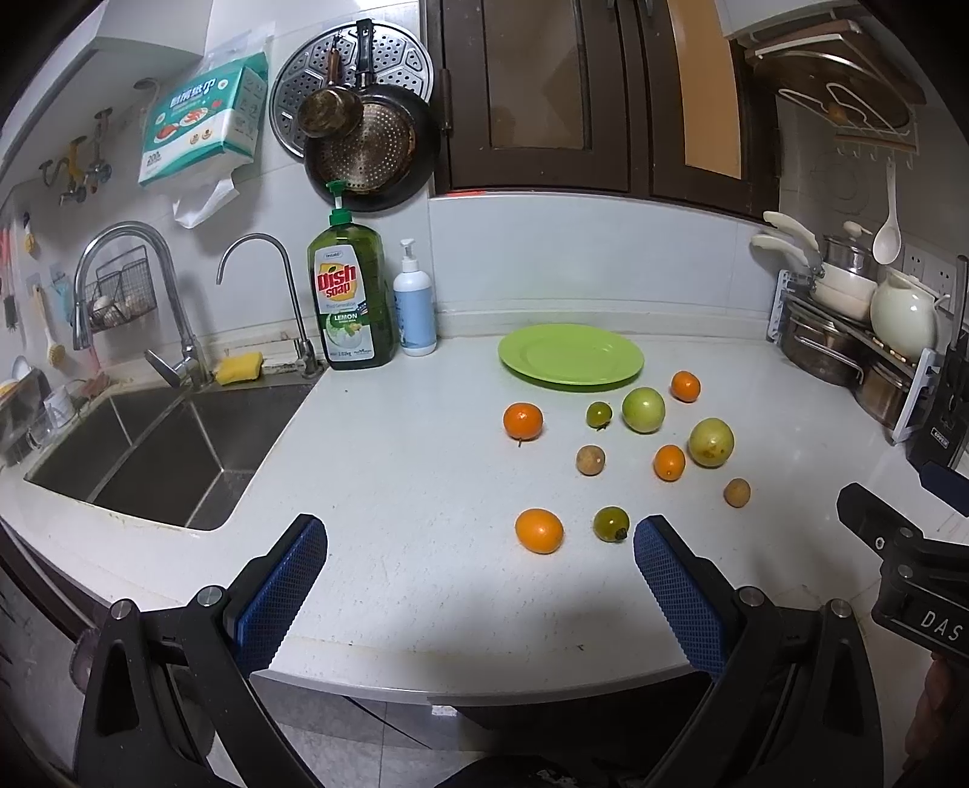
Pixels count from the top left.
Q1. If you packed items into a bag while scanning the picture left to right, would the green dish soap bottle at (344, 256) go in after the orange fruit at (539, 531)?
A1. no

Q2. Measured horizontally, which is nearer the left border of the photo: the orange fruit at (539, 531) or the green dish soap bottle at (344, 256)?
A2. the green dish soap bottle

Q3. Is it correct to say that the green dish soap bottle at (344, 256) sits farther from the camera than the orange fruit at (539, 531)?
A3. yes

